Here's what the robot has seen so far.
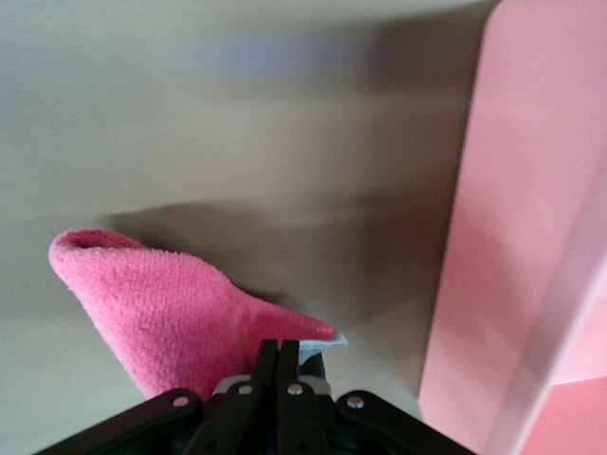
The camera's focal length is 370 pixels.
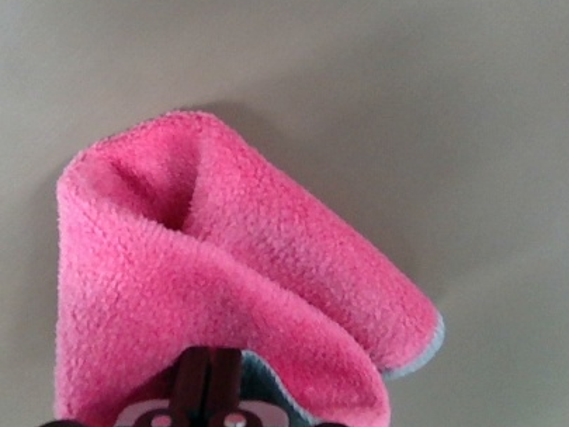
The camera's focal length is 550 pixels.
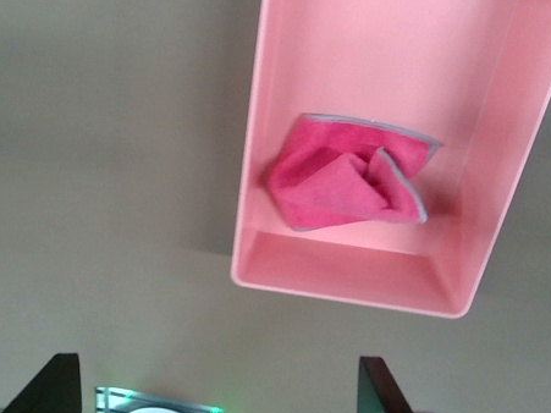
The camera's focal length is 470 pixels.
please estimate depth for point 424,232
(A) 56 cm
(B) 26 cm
(A) 56 cm
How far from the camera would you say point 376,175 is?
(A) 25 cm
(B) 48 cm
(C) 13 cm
(B) 48 cm
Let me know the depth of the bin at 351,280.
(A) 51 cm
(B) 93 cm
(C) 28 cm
(A) 51 cm
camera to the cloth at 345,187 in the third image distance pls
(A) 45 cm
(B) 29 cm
(A) 45 cm
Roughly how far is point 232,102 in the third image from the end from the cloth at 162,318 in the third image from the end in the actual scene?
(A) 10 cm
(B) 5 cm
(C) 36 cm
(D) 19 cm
(A) 10 cm
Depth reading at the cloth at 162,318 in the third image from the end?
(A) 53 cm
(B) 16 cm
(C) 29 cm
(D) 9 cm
(B) 16 cm
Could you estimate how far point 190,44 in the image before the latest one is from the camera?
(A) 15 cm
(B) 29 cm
(A) 15 cm
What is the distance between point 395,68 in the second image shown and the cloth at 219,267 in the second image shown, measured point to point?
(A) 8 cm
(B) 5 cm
(A) 8 cm
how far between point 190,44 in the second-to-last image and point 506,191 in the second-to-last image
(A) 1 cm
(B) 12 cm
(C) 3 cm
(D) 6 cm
(B) 12 cm
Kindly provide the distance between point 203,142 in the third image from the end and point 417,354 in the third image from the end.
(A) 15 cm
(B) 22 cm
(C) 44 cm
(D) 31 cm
(B) 22 cm
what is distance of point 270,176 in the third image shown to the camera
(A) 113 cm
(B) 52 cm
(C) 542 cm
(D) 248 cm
(B) 52 cm
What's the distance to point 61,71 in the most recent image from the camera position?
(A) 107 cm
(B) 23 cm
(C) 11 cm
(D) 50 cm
(D) 50 cm
